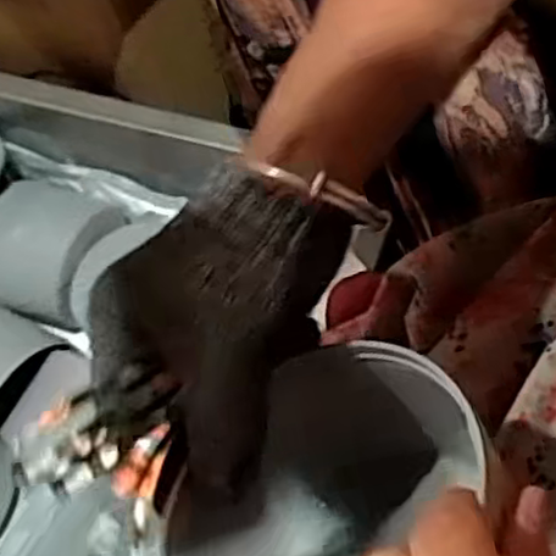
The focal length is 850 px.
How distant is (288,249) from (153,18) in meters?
0.409

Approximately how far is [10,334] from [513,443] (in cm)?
44.7

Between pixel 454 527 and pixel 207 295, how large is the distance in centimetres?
10.6

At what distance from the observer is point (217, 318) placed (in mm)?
284

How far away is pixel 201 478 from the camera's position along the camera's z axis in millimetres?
298

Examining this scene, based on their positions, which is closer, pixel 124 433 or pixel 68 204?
pixel 124 433

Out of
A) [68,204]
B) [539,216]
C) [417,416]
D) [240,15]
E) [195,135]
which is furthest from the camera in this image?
[68,204]

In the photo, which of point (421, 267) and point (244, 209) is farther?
point (421, 267)

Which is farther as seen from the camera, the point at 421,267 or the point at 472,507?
the point at 421,267

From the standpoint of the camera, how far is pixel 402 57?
30.6 cm

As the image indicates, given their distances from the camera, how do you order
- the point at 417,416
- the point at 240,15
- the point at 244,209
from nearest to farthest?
the point at 244,209
the point at 417,416
the point at 240,15

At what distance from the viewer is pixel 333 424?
13.72 inches

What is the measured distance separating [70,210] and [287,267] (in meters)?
0.493

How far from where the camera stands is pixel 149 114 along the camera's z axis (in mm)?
637

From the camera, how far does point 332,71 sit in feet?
0.983

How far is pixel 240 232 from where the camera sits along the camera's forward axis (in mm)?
285

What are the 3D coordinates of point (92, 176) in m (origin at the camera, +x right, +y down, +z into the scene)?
(-0.154, -0.088, 0.736)

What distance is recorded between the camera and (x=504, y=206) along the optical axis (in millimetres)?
406

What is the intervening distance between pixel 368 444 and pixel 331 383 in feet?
0.094

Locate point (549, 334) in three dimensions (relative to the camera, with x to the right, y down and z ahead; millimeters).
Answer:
(126, 26, 390)

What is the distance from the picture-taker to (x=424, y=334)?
16.27 inches

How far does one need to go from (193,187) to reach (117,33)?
0.476 feet

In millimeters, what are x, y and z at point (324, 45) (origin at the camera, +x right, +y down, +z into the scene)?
(17, -86, 306)
